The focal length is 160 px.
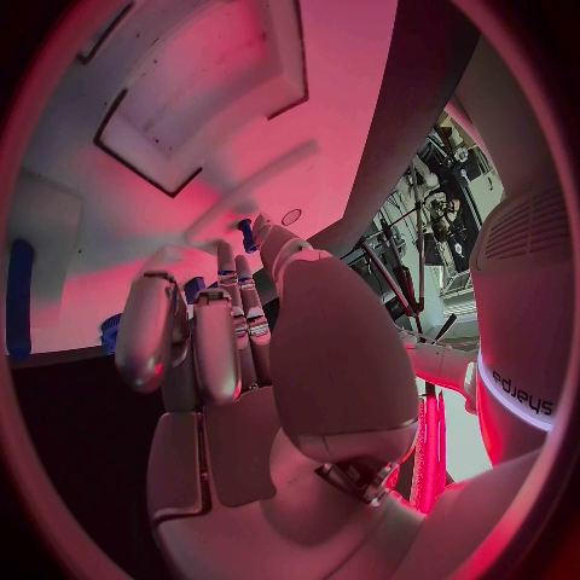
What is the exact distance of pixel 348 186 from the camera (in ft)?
0.554

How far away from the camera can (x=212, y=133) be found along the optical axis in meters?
0.047

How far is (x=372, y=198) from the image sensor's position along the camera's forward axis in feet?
0.809

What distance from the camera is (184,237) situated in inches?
4.18

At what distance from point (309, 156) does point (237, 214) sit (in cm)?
6.2

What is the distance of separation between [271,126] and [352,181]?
0.429 feet

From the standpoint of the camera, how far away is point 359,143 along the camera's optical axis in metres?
0.110

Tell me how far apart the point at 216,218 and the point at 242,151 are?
45 mm

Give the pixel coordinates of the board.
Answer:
(242,74)

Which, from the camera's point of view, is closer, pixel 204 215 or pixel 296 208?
pixel 204 215

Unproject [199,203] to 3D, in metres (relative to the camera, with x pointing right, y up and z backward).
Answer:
(-0.055, 0.044, -0.091)

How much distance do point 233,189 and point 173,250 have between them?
63mm

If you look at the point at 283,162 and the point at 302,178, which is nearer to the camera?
the point at 283,162

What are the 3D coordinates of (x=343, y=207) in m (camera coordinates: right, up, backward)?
(0.083, 0.094, -0.217)

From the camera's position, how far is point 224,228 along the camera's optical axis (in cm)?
12.1

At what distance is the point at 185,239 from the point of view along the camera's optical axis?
10.8 centimetres

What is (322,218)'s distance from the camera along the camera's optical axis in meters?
0.204
